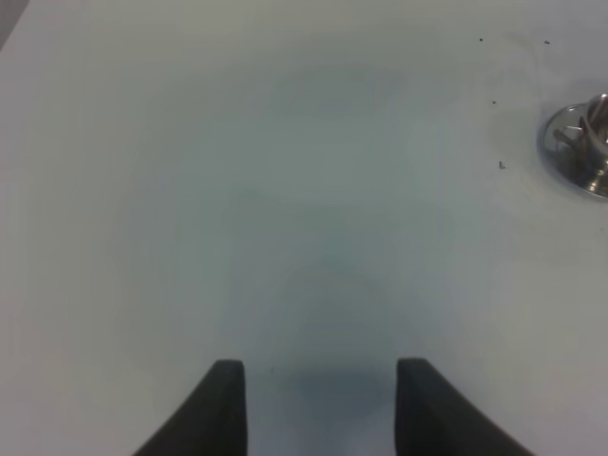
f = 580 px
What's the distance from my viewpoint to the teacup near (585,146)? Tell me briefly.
477 millimeters from the camera.
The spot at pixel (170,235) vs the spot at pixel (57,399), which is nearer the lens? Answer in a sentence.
The spot at pixel (57,399) is the nearer one.
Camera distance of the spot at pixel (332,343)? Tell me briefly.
Estimated at 403 millimeters.
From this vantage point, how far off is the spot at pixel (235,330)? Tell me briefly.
410 millimeters or so.
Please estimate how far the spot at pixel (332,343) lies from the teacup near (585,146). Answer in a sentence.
My estimate is 267 millimeters.
